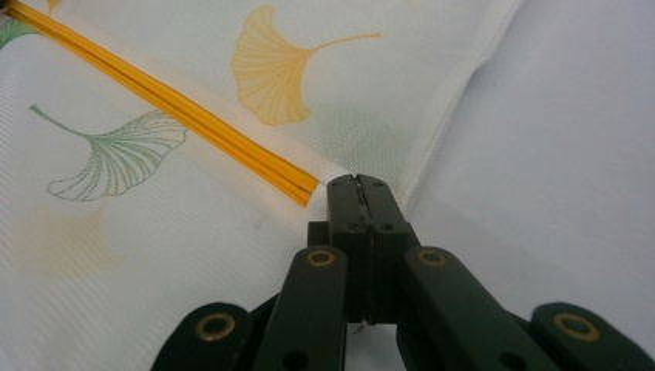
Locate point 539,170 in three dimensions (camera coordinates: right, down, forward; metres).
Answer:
(0.066, -0.005, 0.102)

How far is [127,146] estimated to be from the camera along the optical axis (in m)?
0.133

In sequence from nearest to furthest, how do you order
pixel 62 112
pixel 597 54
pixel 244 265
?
pixel 244 265 < pixel 597 54 < pixel 62 112

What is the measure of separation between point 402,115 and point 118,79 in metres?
0.126

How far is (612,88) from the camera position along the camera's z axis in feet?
0.360

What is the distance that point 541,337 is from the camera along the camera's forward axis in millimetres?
53

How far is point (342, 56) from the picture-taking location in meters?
0.133

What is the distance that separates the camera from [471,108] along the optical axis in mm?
114

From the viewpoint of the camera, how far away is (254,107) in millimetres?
130

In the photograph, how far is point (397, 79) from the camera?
127 millimetres

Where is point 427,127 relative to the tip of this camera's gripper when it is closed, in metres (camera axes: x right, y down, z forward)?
(0.025, -0.028, 0.001)

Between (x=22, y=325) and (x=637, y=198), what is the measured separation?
0.193 meters

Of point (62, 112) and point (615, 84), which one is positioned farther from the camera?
point (62, 112)

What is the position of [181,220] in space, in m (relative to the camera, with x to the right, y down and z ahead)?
(-0.047, 0.011, 0.109)

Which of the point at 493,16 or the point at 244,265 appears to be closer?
the point at 244,265

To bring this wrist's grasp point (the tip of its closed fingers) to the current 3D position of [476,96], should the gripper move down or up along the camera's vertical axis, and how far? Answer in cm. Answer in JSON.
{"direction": "up", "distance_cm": 3.9}

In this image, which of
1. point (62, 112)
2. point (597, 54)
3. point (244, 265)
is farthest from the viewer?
point (62, 112)

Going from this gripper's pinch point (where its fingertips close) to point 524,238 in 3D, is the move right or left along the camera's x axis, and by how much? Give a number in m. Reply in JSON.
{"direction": "right", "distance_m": 0.048}

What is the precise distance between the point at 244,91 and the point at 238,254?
68 millimetres

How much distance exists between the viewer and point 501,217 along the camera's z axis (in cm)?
9.8

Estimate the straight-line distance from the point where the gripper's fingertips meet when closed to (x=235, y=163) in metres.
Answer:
0.047

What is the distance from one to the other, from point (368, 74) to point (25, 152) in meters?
0.143

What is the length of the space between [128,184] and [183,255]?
43 mm

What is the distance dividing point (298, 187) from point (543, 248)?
71 mm

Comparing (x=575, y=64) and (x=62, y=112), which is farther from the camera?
(x=62, y=112)

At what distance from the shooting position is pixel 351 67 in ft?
0.430

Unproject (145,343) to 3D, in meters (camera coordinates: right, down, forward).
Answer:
(-0.050, 0.044, 0.093)
